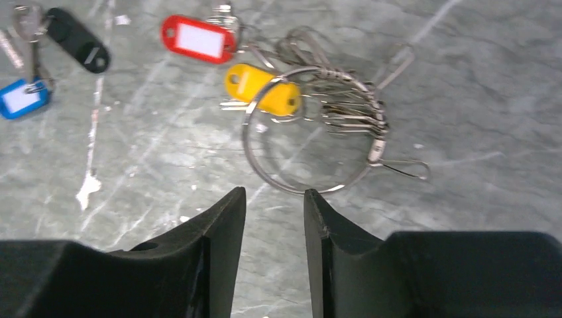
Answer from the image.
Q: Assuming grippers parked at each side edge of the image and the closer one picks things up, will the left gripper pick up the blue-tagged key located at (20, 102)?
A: yes
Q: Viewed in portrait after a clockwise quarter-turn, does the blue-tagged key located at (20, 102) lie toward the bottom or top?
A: top
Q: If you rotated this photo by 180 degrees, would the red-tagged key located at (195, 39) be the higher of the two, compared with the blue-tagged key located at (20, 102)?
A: no
